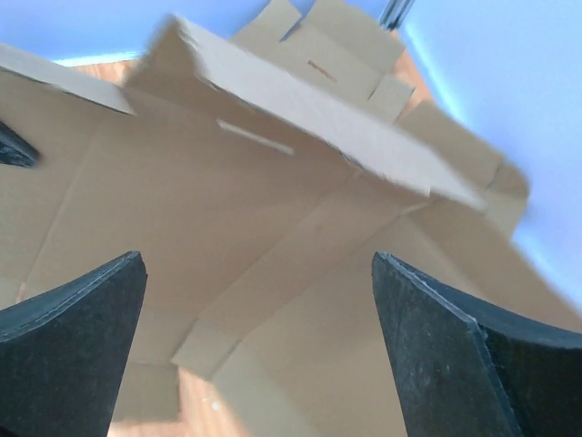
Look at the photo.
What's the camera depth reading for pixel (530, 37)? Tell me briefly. Around 0.572 metres.
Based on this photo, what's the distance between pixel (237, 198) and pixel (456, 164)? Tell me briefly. About 0.483 metres apart.
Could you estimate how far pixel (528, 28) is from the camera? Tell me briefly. 0.570 metres, roughly.
